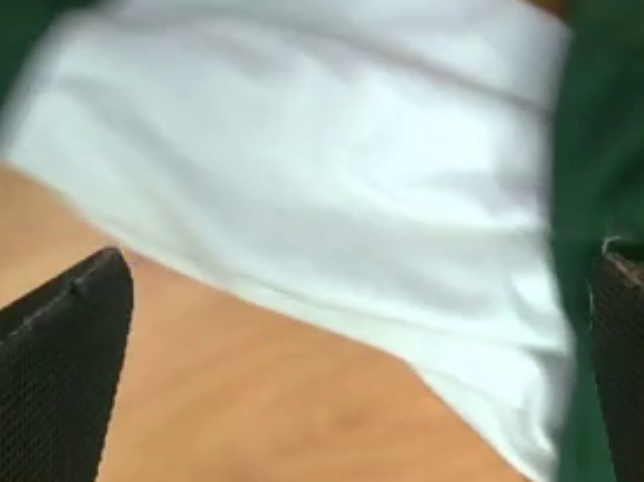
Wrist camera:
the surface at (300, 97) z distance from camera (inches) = 13
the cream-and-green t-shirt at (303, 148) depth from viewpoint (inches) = 13
